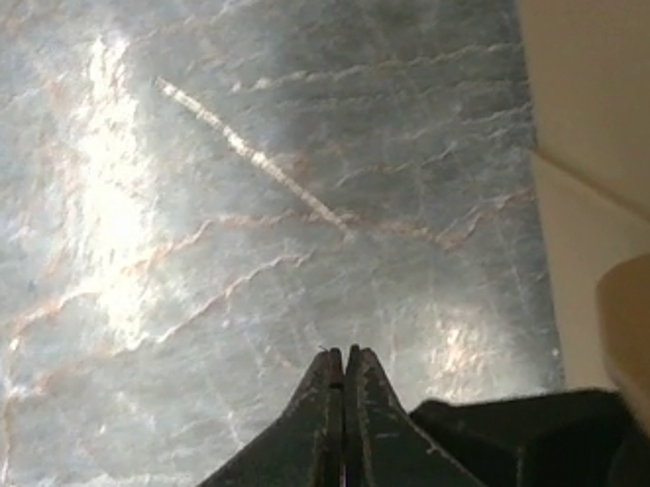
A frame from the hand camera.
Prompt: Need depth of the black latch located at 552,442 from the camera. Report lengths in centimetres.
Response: 12.3 cm

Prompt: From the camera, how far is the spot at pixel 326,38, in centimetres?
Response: 20.6 cm

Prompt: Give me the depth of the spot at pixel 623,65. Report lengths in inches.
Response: 5.3 in

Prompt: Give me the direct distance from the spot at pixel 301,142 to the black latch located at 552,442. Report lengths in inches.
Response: 4.6 in

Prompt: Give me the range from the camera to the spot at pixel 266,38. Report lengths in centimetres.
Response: 20.5 cm

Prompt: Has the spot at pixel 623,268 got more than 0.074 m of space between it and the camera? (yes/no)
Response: yes

